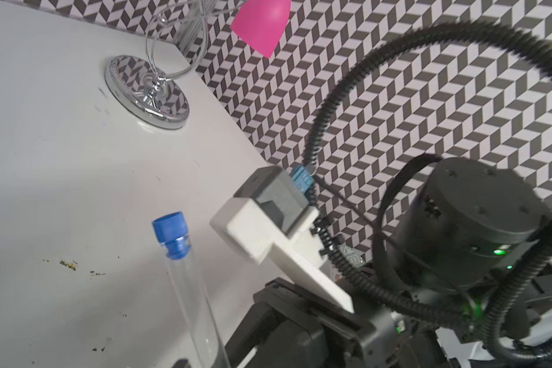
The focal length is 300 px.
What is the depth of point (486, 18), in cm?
52.2
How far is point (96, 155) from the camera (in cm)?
38.9
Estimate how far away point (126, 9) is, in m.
0.611
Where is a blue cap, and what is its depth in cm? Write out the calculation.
Pixel: (171, 226)
Endpoints: (166, 215), (181, 258)
Span in the image = sqrt((181 - 166)^2 + (258 - 215)^2) = 46 px
True span ≈ 2.2 cm
Distance from the camera = focal length * true span / span in the image = 300 * 2.2 / 46 = 14.3 cm
